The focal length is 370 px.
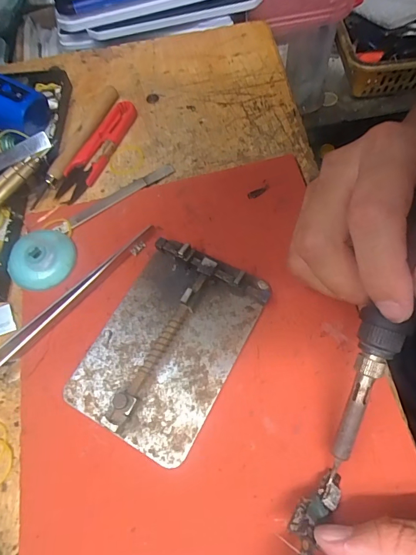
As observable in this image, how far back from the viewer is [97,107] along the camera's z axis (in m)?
0.302

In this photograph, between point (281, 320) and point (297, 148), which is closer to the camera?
point (281, 320)

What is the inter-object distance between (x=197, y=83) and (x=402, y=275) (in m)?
0.257

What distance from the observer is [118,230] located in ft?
0.852

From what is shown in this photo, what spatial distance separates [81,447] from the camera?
0.201 meters

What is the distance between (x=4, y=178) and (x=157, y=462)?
0.708 feet

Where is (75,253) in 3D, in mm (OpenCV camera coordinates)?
(-90, -16, 249)

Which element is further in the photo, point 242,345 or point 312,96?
point 312,96

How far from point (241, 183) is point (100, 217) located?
0.344 ft

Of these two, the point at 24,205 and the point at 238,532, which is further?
the point at 24,205

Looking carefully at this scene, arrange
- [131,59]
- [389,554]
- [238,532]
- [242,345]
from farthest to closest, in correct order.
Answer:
[131,59] → [242,345] → [238,532] → [389,554]

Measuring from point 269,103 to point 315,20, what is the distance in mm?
167

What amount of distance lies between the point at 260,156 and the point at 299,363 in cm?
16.0

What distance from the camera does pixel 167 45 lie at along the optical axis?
1.135ft

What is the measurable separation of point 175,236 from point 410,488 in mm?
192

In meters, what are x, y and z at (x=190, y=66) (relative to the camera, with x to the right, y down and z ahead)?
(-0.016, -0.189, 0.331)

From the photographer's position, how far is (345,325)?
0.216 metres

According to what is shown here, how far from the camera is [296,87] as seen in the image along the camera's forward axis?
480 mm

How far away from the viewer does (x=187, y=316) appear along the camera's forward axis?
0.225 meters

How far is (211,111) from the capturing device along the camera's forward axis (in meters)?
0.306

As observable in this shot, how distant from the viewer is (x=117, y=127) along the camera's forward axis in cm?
29.8

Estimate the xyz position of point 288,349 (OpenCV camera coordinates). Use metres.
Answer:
(0.047, 0.042, 0.213)

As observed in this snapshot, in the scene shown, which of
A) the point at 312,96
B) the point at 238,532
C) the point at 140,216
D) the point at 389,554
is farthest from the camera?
the point at 312,96
